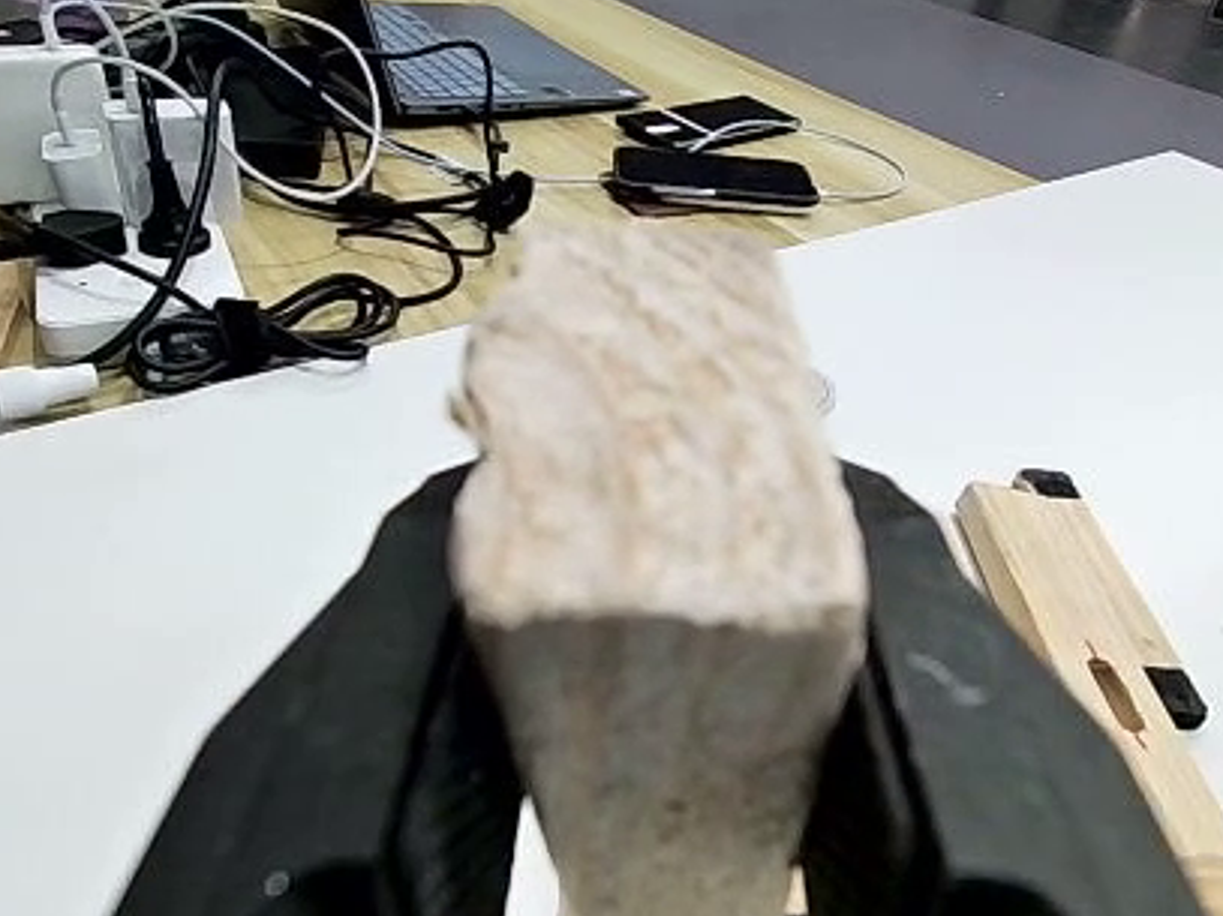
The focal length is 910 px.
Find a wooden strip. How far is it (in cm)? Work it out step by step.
Position in the image: (656, 539)
Endpoints: (506, 714), (864, 608)
Size in the image = √((864 − 506)² + (714 − 608)²) = 373 px
Real size ≈ 2.6 cm
Depth = focal length × real size / size in the image = 910 × 2.6 / 373 = 6.3 cm
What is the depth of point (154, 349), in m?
0.420
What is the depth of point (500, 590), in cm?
5.7
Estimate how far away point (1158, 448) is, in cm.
48.7
